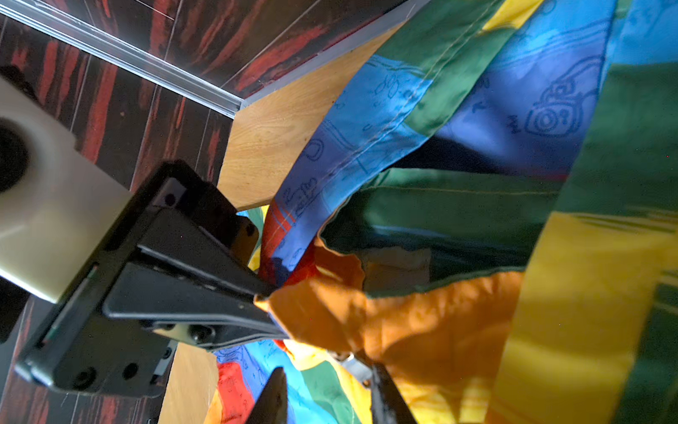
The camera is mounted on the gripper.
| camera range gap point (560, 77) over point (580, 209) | 27 millimetres |
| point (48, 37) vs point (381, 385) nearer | Point (381, 385) |
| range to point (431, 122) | 140 millimetres |
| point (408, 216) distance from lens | 140 millimetres |
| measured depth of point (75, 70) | 465 millimetres |
